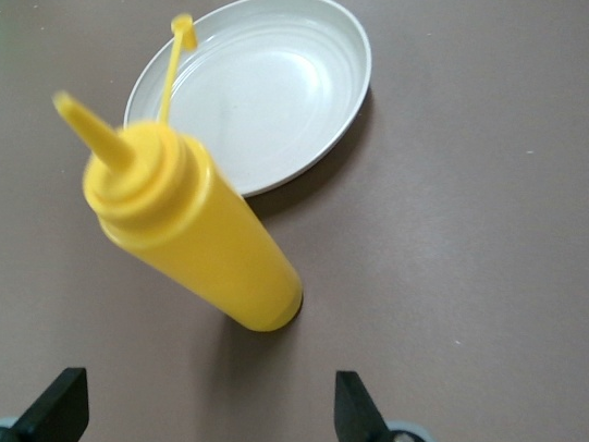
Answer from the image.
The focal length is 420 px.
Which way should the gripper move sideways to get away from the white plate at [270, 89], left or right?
Left
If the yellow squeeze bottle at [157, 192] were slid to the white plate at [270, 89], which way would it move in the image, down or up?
Up
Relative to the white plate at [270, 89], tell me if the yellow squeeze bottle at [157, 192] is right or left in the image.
Left
